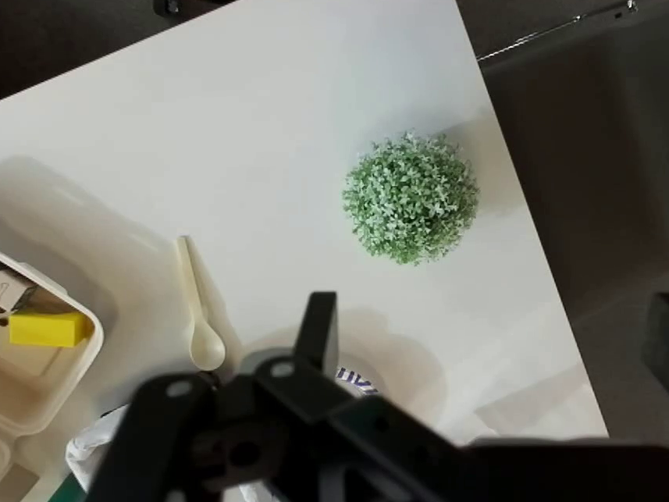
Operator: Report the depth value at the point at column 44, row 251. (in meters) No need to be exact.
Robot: 0.61
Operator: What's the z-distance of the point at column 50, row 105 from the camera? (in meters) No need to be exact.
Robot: 0.59
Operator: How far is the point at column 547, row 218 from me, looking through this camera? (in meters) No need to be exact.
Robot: 1.05
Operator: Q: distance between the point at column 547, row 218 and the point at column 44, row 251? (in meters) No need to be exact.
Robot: 0.82
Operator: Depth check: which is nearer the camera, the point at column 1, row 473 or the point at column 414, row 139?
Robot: point at column 414, row 139
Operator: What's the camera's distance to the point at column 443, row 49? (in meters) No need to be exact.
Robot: 0.58
